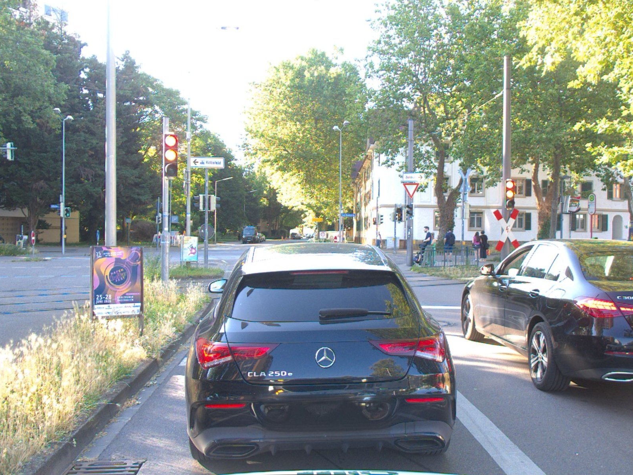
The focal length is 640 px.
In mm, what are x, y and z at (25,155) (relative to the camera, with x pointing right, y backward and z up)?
(-24334, -53330, 6524)

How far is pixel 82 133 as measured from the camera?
2149 inches

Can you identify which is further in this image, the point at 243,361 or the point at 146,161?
the point at 146,161

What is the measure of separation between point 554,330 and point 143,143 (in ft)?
191

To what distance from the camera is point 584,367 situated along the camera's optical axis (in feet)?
18.3

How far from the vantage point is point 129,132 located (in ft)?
203

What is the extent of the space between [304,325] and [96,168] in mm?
56132

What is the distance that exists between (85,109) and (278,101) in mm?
18265

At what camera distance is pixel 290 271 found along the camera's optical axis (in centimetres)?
405

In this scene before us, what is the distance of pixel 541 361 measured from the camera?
21.0 feet

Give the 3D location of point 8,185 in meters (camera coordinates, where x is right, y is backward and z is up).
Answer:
(-25.85, -53.42, 4.18)

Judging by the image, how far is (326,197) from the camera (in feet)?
220

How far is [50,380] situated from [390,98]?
127 feet

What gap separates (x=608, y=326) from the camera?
536cm

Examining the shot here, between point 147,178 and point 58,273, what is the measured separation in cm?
3954

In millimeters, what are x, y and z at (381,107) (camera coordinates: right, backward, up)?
(4558, -44933, 8735)

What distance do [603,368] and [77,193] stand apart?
53.8m

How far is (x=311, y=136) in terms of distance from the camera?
61073mm

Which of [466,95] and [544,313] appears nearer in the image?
[544,313]

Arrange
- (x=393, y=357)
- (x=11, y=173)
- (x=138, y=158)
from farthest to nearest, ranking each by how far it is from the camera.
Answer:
1. (x=138, y=158)
2. (x=11, y=173)
3. (x=393, y=357)

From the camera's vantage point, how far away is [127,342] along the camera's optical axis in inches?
295

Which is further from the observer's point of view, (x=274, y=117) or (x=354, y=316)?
(x=274, y=117)

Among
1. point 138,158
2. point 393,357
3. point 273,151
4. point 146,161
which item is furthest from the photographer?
point 146,161
